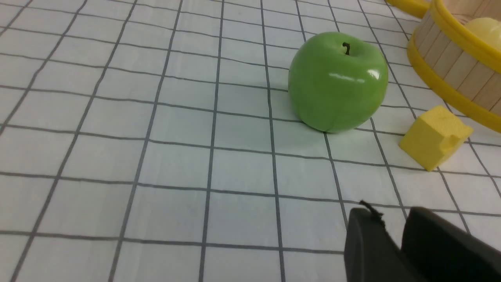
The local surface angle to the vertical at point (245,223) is 90°.
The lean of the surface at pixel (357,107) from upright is 8°.
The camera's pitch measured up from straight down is 44°.
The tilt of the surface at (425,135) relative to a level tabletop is 89°.
